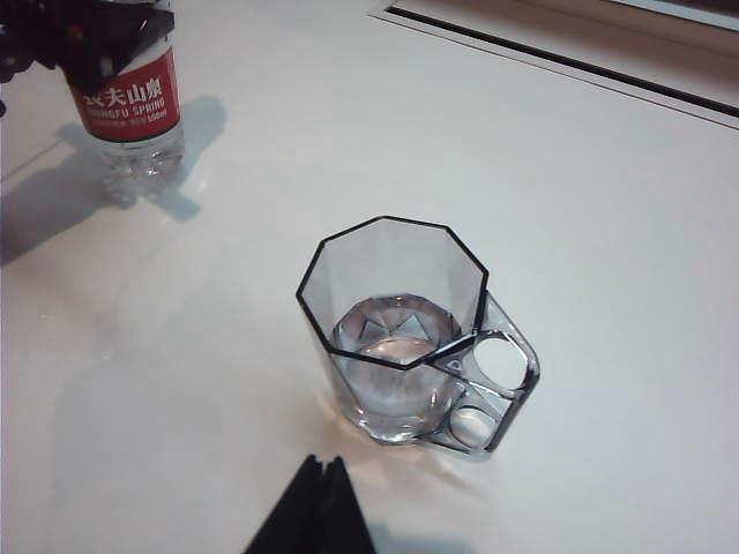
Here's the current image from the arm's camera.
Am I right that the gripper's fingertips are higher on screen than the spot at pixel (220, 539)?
Yes.
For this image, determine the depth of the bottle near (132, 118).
33.3 centimeters.
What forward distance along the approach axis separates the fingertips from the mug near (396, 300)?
16.8 centimeters.
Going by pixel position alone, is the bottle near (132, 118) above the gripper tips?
Yes.
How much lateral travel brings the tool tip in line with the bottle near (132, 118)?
15.0 centimeters left.
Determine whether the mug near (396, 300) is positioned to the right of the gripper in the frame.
Yes.
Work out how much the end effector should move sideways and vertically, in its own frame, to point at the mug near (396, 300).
1.6 centimeters right, 7.5 centimeters down.
